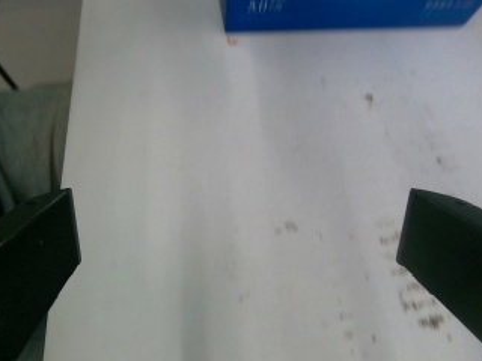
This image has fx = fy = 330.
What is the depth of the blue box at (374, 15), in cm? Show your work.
Physical span ≈ 24.4 cm
Edges: (223, 15), (472, 15)
Span in the image = 472 − 223 = 249 px
Depth = focal length × physical span ÷ span in the image = 330 × 24.4 ÷ 249 = 32.3 cm
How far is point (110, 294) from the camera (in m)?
0.207
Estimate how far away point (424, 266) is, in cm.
8.6
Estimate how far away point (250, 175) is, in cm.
24.7
